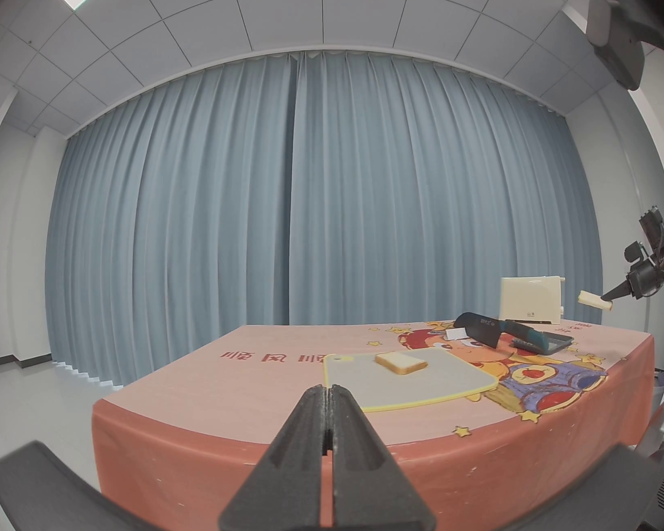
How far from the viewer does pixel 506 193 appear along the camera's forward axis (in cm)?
128.6

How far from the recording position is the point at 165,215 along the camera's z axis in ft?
3.991

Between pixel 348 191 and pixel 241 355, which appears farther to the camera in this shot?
pixel 348 191

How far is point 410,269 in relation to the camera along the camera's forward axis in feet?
3.992

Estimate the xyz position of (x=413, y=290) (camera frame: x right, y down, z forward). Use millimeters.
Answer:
(481, 142, 1208)

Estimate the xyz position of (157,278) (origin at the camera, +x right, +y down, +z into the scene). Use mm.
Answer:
(-1185, 71, 1176)

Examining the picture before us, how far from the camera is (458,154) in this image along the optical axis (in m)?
1.299

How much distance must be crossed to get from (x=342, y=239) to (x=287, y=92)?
120.0cm

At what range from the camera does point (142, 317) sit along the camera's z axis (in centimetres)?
114.6

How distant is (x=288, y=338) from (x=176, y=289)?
111.3 centimetres

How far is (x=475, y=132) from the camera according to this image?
1.319m

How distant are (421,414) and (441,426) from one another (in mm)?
30

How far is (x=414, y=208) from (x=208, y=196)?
1.328 m

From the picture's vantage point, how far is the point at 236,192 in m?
1.234

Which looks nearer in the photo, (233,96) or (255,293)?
(255,293)

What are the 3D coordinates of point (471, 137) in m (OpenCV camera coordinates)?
(1.067, -0.990, 1.315)

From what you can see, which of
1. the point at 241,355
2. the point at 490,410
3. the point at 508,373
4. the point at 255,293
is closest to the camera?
the point at 490,410

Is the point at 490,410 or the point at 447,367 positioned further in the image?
the point at 447,367

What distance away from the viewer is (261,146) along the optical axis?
126.8 cm

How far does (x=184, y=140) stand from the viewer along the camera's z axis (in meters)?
1.262

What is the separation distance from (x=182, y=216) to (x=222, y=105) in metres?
0.945

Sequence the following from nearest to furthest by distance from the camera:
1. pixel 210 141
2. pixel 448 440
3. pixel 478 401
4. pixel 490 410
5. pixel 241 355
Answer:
pixel 448 440 → pixel 490 410 → pixel 478 401 → pixel 241 355 → pixel 210 141

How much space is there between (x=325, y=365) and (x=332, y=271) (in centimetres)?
86.9
